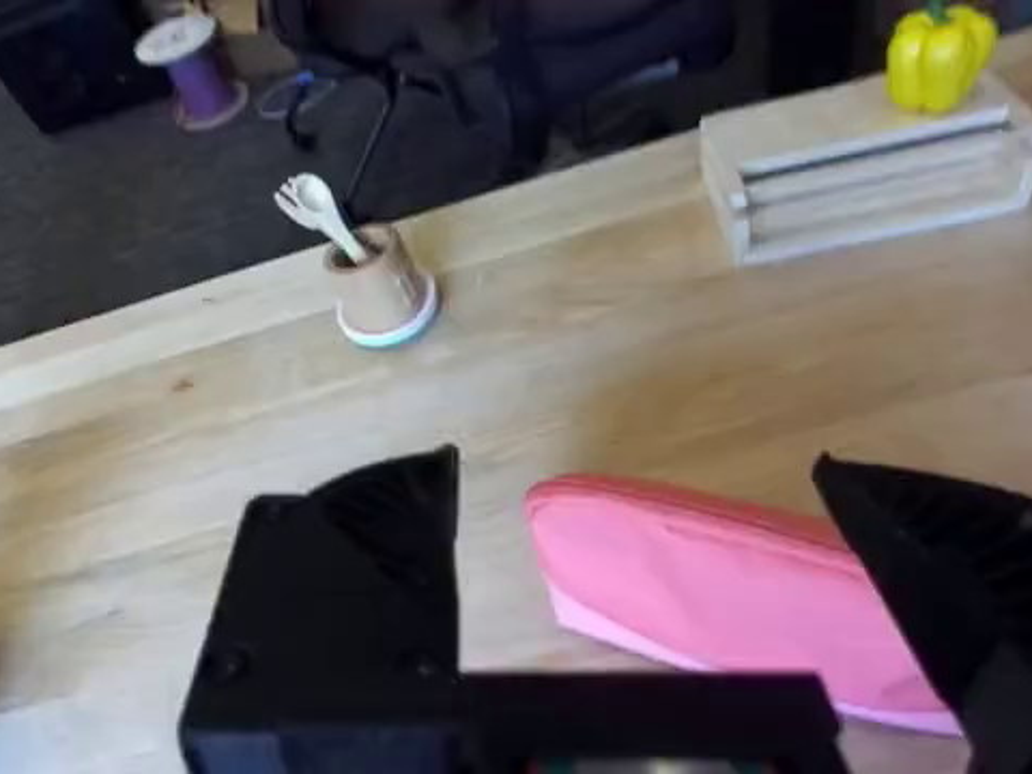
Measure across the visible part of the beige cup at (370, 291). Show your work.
Real span ≈ 6.4 cm
Edge pixels: (338, 311), (413, 265)
Apparent span = √((413 - 338)² + (311 - 265)²) = 88 px
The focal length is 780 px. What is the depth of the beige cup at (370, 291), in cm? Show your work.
Depth = focal length × real span / apparent span = 780 × 6.4 / 88 = 56.7 cm
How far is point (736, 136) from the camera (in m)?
0.538
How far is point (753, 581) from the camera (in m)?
0.323
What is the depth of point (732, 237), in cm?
52.6
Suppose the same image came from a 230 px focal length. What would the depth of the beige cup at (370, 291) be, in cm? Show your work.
Depth = focal length × real span / apparent span = 230 × 6.4 / 88 = 16.7 cm
